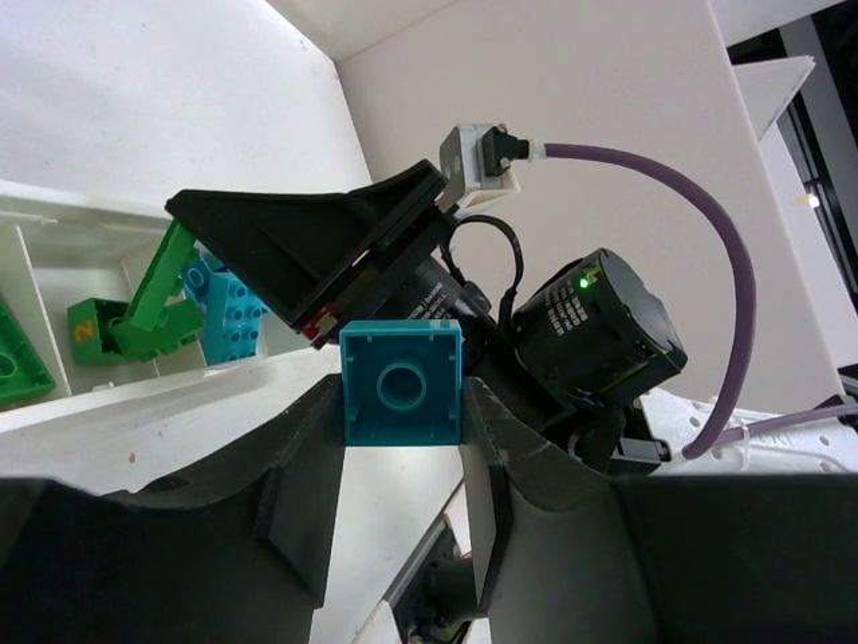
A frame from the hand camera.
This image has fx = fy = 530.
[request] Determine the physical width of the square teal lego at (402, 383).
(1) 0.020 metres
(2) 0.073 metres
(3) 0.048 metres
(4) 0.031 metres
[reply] 4
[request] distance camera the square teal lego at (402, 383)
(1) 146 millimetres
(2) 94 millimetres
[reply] 1
